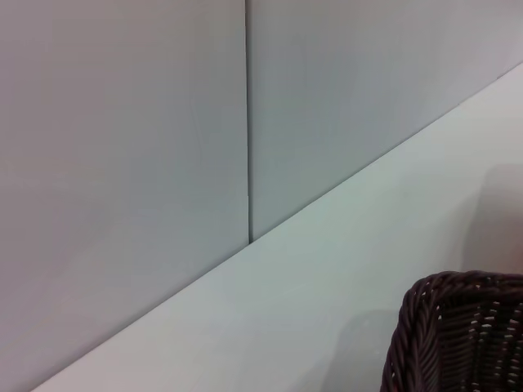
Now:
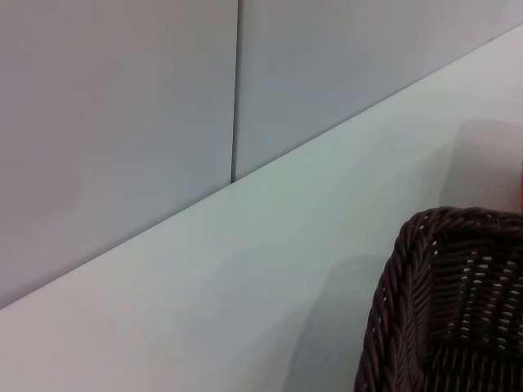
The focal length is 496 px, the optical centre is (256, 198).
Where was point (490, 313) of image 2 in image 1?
[499, 368]
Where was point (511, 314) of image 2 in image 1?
[518, 368]
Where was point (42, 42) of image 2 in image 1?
[59, 142]
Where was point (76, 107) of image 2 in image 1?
[92, 192]
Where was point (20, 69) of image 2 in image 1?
[40, 167]
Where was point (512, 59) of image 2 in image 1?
out of view
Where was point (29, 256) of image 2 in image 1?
[53, 328]
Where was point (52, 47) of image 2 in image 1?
[68, 145]
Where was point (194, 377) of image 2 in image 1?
out of view
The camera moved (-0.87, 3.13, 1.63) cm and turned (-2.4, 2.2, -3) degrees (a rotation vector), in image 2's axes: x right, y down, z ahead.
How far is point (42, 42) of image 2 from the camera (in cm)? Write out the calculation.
Same point in image 1: (59, 142)
Lens distortion: small
Corrected for the turn = (59, 142) rotated by (2.4, -2.2, 3) degrees = (39, 109)
Shift in y = 109 - 42 = 67 px
Pixels from centre = 109 - 198 = -89 px
Depth = (focal length * move down - pixels from centre * move ahead) / shift = (496 * 3.13 - (-89) * 1.63) / 67 = (1552.48 - (-145.07)) / 67 = 1697.55 / 67 = 25.3 cm
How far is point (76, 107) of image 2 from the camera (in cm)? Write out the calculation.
Same point in image 1: (92, 192)
Lens distortion: small
Corrected for the turn = (92, 192) rotated by (2.4, -2.2, 3) degrees = (71, 162)
Shift in y = 162 - 107 = 55 px
Pixels from centre = 162 - 198 = -36 px
Depth = (focal length * move down - pixels from centre * move ahead) / shift = (496 * 3.13 - (-36) * 1.63) / 55 = (1552.48 - (-58.68)) / 55 = 1611.16 / 55 = 29.3 cm
